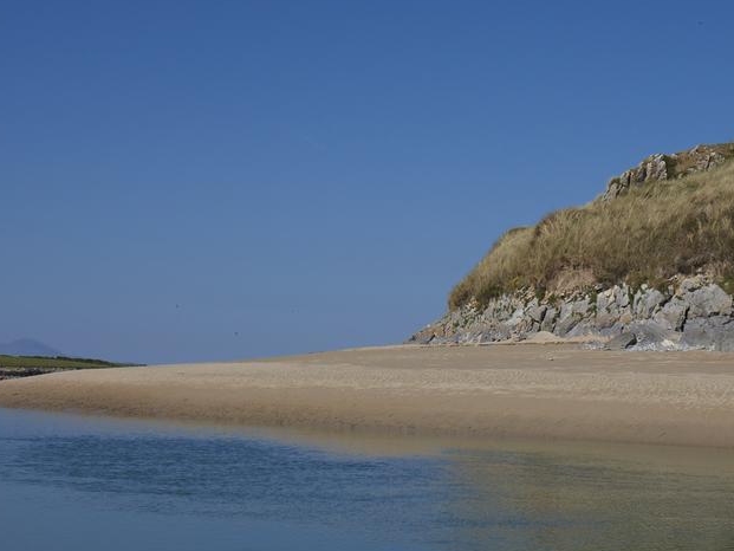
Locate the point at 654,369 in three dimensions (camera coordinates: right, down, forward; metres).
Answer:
(6.30, 2.05, 22.77)

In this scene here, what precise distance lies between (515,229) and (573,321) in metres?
12.7

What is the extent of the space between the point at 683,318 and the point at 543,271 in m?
9.26

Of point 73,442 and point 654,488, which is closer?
point 654,488

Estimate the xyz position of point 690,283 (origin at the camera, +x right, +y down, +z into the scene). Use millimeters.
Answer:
(9090, 189, 29144)

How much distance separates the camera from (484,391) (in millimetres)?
21798

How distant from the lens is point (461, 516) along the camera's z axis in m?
10.6

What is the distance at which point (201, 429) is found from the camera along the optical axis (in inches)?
855

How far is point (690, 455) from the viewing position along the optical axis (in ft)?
51.6

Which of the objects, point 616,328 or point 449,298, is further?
point 449,298

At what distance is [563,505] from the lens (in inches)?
438

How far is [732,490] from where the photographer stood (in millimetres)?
11989

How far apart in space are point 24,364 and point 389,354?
46.7 m

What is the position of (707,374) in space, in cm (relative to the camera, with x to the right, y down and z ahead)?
(705, 203, 2137)

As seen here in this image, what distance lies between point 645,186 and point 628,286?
450 inches

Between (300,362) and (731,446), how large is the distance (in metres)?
16.0

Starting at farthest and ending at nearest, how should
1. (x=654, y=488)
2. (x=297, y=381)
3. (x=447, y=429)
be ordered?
(x=297, y=381) → (x=447, y=429) → (x=654, y=488)

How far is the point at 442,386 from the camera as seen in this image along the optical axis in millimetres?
22828

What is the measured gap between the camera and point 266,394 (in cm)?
2449

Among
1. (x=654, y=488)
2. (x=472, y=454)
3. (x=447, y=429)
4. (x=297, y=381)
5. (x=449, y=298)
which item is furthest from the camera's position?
(x=449, y=298)

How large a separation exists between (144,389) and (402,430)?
8.63 meters

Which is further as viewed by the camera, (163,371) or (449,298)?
(449,298)

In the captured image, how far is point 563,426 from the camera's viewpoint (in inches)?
740
